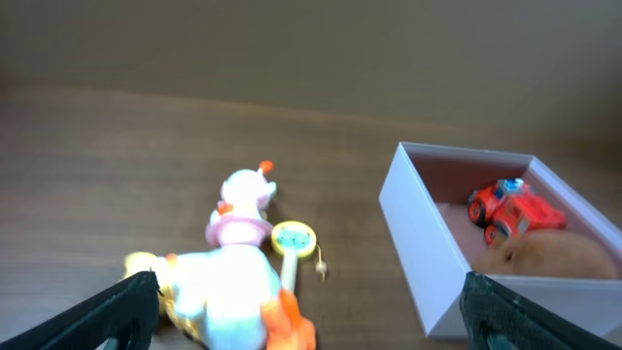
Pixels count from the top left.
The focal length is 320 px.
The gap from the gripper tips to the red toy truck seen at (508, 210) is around 0.363 meters.
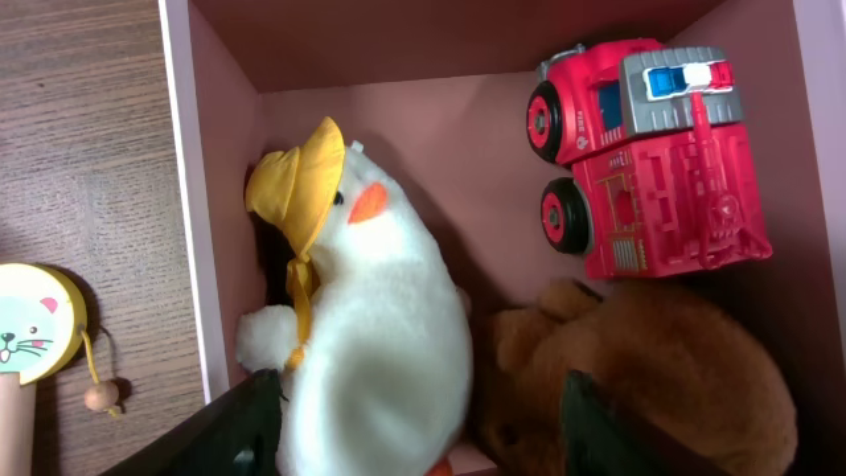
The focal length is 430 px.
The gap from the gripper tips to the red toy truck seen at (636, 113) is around 0.114 meters.
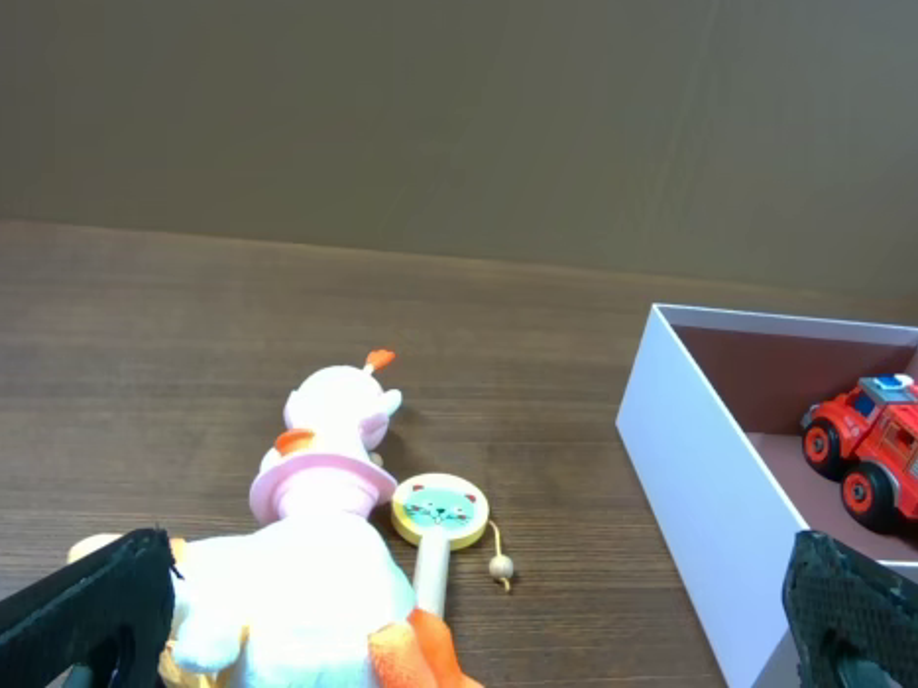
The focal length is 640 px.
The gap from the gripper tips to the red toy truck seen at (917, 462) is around 0.340 meters.
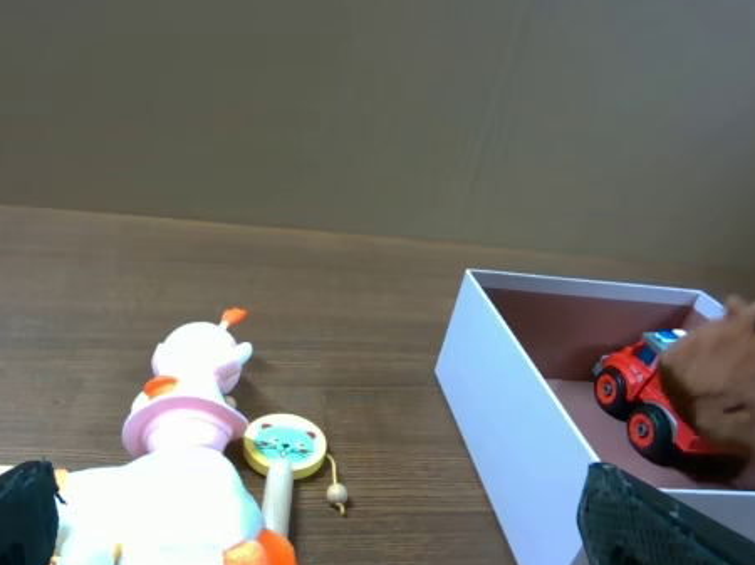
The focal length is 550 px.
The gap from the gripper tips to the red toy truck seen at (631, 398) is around 0.366 meters.
